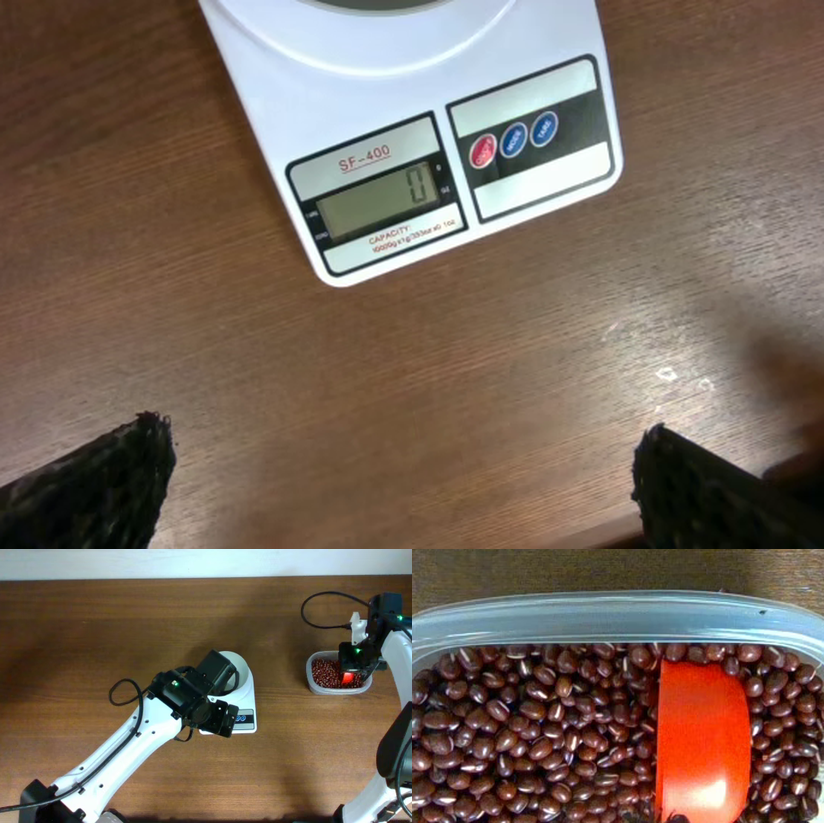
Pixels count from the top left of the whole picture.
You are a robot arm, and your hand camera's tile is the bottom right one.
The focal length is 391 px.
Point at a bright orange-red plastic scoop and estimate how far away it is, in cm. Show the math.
Location: (701, 745)
Endpoints: (657, 746), (751, 748)
Size in pixels = √((751 - 657)² + (748 - 746)²) = 94 px
Actual size ≈ 2.9 cm
Depth = focal length · actual size / size in pixels = 391 · 2.9 / 94 = 12.1 cm
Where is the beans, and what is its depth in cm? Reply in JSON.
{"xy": [524, 763], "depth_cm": 12.6}
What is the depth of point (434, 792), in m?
0.12
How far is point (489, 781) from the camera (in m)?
0.12
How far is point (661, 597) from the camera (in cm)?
10.1
